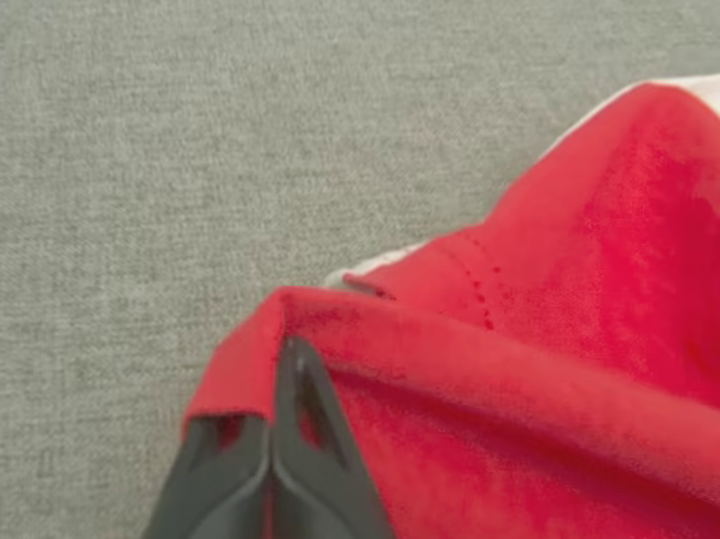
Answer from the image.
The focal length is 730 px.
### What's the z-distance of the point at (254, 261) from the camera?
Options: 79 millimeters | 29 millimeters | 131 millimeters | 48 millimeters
131 millimeters

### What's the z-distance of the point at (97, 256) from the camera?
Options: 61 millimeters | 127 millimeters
127 millimeters

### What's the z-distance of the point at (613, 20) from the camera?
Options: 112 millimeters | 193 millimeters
193 millimeters

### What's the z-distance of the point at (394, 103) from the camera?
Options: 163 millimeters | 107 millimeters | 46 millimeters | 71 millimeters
163 millimeters

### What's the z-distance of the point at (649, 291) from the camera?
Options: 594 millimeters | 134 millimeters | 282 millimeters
134 millimeters

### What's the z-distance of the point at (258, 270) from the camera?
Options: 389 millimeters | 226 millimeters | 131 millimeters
131 millimeters

